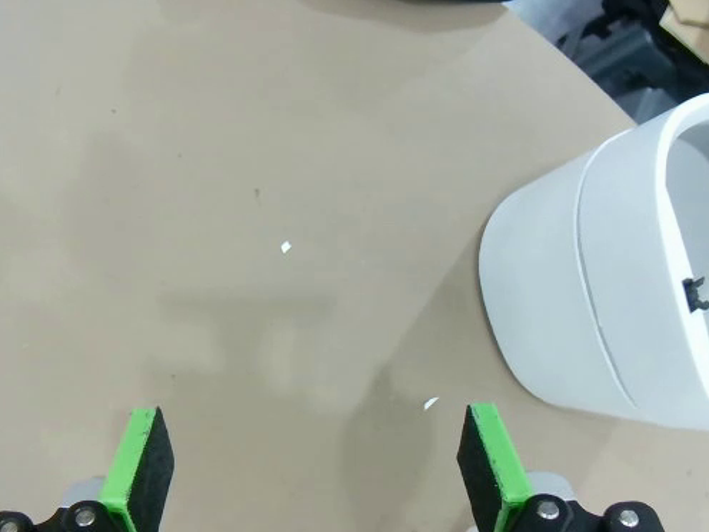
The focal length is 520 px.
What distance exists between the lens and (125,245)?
236 millimetres

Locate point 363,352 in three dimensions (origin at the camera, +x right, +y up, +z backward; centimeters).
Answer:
(0.5, -4.3, -25.5)

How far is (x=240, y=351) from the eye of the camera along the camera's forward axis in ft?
0.79

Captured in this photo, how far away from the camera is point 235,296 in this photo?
245 millimetres

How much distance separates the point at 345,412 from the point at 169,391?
0.09 meters

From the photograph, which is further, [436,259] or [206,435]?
[436,259]

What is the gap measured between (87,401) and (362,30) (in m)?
0.25

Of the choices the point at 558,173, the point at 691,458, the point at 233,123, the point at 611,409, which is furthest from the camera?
the point at 691,458

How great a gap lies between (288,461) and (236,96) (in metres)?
0.19

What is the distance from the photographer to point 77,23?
9.62 inches

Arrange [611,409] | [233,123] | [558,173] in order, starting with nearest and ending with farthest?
[611,409]
[558,173]
[233,123]

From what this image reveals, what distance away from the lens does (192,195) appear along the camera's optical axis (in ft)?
0.81

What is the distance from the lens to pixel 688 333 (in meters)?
0.14

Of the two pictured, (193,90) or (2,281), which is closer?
(2,281)

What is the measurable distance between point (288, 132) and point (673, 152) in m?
0.20

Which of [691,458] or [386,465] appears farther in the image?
[691,458]

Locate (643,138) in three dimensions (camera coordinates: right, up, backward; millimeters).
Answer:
(104, 48, -165)

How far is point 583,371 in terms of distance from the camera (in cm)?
20.7

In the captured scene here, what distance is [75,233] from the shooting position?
0.23 metres

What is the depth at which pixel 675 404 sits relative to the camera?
0.532 feet

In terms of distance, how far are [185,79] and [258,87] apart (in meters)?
0.04

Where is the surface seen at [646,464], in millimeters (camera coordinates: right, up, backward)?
(191, -127, -284)

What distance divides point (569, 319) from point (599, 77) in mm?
1196
